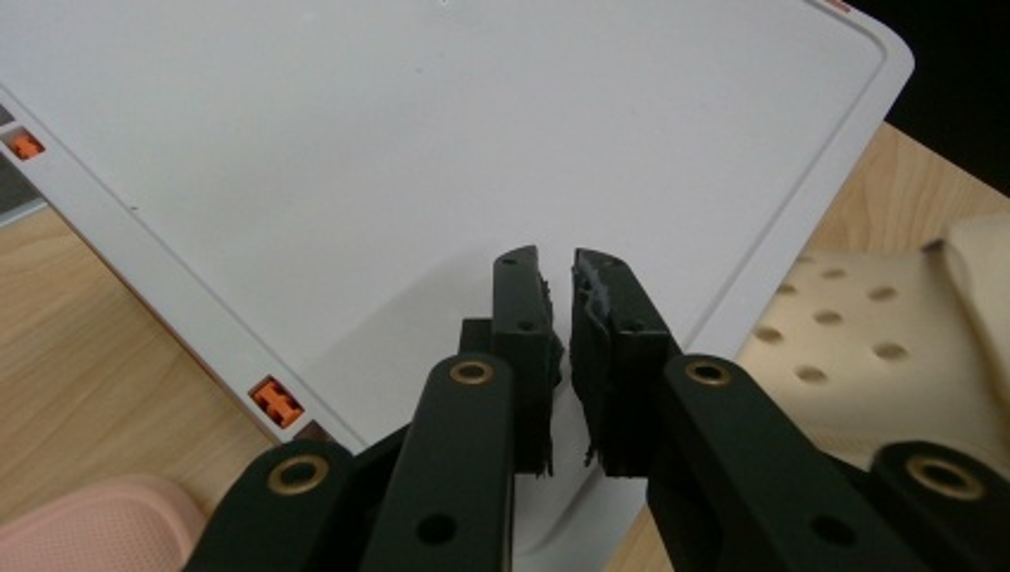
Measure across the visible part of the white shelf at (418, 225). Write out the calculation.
True size ≈ 17.2 cm
Endpoints: (75, 225), (813, 225)
Size in the image = 813 - 75 = 738 px
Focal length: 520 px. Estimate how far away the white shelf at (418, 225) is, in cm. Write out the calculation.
Distance = focal length × true size / size in the image = 520 × 17.2 / 738 = 12.1 cm
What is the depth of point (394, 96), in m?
0.14
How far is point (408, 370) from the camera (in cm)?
10.3
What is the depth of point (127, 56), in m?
0.13
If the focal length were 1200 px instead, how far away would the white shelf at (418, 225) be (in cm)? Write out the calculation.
Distance = focal length × true size / size in the image = 1200 × 17.2 / 738 = 28.0 cm
